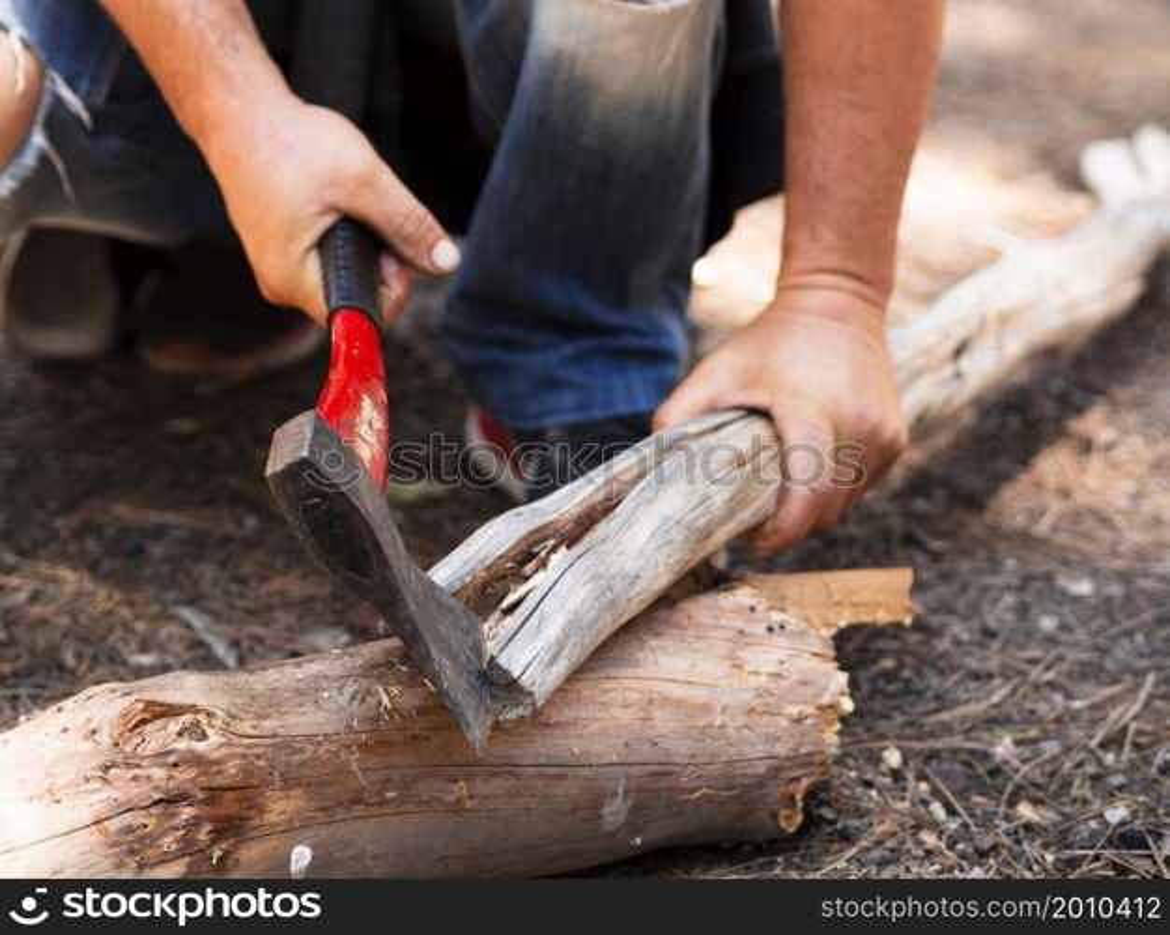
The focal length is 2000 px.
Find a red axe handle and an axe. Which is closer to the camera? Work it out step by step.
Red axe handle: pixel (356, 346), depth ≈ 85.7 cm
Axe: pixel (356, 500), depth ≈ 72.3 cm
Depths: 72.3 < 85.7
Closer to the camera: axe
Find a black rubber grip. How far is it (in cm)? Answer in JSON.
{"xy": [350, 270], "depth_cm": 88.4}
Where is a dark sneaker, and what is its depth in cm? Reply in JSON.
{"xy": [217, 320], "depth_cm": 126.0}
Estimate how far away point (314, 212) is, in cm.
89.2
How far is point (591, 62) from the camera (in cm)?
97.7
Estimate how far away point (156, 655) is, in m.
1.000
